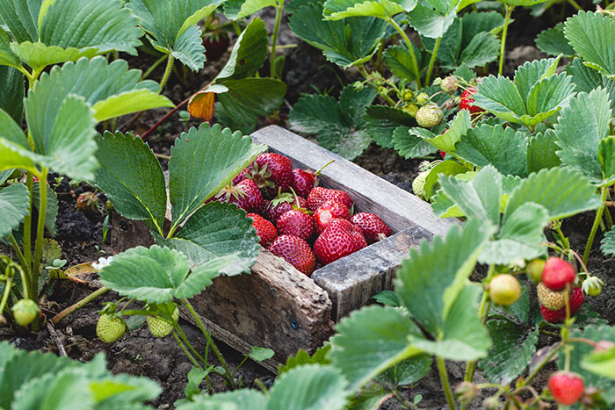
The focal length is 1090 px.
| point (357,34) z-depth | 99 cm |
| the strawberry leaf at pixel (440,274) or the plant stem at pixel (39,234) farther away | the plant stem |
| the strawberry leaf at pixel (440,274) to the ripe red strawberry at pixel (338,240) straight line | 19 cm |
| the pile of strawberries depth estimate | 83 cm |
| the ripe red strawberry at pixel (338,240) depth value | 80 cm |
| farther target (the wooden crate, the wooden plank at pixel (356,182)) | the wooden plank |
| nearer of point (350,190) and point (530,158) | point (530,158) |
